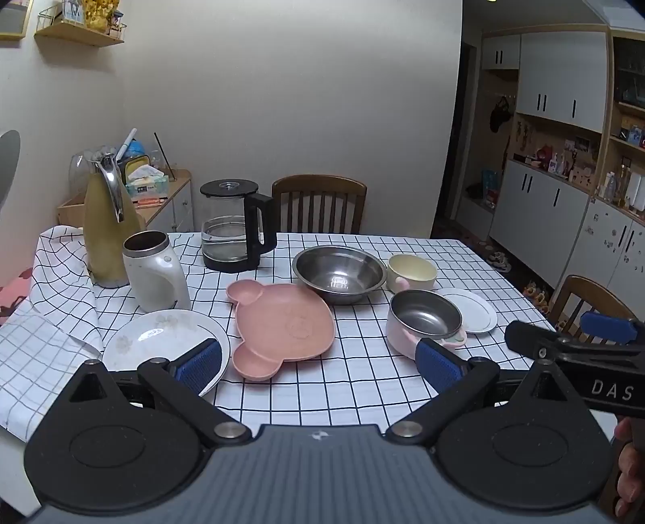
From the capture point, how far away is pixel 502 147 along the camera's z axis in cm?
261.6

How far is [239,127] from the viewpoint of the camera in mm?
1228

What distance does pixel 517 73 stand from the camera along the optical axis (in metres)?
1.932

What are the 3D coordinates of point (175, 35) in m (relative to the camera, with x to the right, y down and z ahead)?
(-0.641, -1.050, 0.935)

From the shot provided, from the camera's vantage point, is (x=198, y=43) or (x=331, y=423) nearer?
(x=331, y=423)

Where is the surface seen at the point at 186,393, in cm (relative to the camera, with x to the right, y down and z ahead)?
(-3.6, 3.5, 7.3)

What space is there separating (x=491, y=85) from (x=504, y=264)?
76.96 inches

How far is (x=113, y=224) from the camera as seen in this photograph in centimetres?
49.3

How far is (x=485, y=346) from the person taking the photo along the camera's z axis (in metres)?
0.497

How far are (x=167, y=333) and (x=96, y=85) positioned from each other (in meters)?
1.088

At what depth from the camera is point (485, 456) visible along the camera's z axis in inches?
1.77

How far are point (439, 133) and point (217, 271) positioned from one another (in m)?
1.313

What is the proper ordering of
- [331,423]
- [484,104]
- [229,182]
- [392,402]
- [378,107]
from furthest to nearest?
[484,104] → [378,107] → [229,182] → [392,402] → [331,423]

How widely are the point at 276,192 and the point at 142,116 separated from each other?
0.760 m

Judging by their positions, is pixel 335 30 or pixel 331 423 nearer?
pixel 331 423

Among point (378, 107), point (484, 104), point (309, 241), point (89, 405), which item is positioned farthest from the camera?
point (484, 104)

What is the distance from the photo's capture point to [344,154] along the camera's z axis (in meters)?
1.365

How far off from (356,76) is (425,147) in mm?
504

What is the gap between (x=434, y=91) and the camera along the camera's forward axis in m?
1.237

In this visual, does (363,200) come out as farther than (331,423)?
Yes

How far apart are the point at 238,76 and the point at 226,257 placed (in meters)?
0.962

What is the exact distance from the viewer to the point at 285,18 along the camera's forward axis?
0.990 m

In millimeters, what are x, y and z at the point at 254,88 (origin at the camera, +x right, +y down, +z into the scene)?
(-282, -800, 1147)
